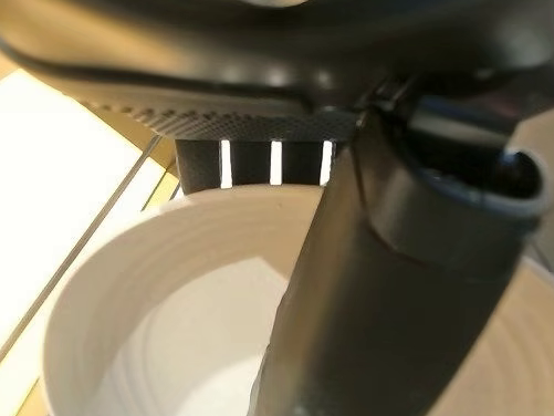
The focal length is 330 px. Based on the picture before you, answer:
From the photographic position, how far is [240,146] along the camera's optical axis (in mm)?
107

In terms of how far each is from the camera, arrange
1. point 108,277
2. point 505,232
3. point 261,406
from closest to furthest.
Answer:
1. point 505,232
2. point 261,406
3. point 108,277

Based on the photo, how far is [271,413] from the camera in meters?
0.082

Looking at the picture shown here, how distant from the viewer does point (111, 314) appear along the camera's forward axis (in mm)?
131

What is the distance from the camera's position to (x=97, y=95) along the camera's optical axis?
0.224ft

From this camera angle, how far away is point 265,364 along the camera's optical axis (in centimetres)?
8.7

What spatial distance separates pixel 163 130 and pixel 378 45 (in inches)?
2.29

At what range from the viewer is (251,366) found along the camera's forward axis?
150 mm

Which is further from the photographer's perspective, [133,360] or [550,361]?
[133,360]

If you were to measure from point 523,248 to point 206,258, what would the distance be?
0.102 metres

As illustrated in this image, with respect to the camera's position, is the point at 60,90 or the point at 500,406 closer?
the point at 60,90

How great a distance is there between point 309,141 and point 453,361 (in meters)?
0.057

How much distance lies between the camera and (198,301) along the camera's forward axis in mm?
142

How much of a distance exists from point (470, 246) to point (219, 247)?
8.9cm

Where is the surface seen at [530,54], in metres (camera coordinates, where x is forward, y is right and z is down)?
(0.051, 0.037, -0.023)

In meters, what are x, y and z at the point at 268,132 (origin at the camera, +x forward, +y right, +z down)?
(0.082, -0.002, -0.018)

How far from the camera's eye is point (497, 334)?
0.350 feet

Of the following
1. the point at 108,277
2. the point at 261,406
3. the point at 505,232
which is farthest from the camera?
the point at 108,277

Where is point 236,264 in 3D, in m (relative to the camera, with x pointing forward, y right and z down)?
(0.132, -0.016, 0.023)

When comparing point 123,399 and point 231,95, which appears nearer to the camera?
point 231,95

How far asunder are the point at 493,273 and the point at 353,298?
0.072 ft

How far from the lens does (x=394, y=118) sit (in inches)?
2.21
